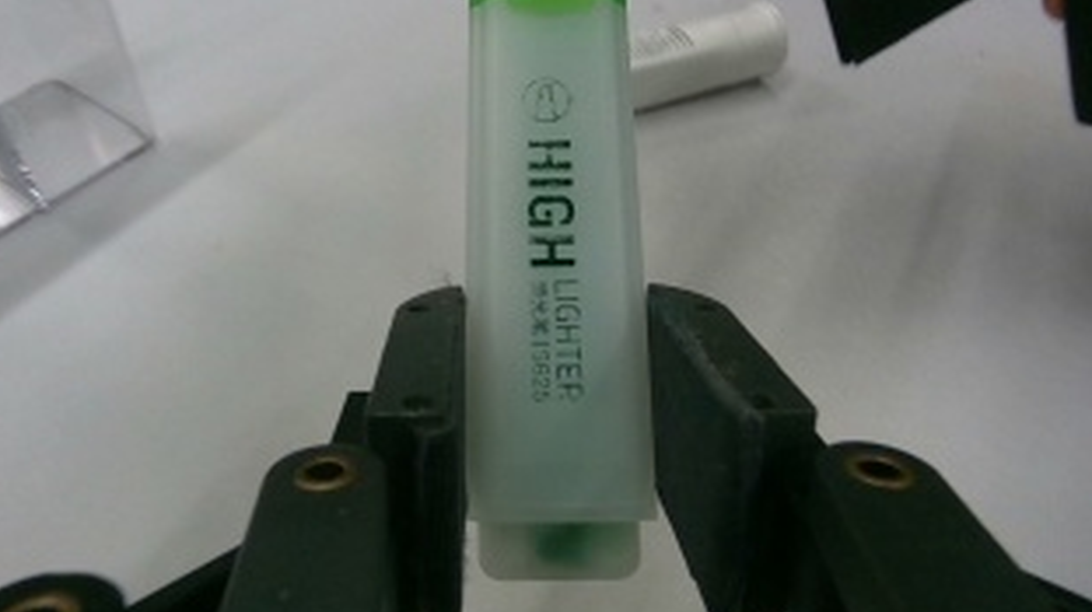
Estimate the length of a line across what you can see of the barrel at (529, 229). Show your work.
Physical span ≈ 2.0 cm
Opposite edges: (467, 229), (638, 229)
Span in the image = 638 − 467 = 171 px
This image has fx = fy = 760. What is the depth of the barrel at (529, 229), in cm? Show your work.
Distance = focal length × physical span / span in the image = 760 × 2.0 / 171 = 8.9 cm
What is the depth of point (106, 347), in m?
0.194
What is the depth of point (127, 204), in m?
0.229
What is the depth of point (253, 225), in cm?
22.5
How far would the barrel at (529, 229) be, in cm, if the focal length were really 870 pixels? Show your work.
Distance = focal length × physical span / span in the image = 870 × 2.0 / 171 = 10.2 cm
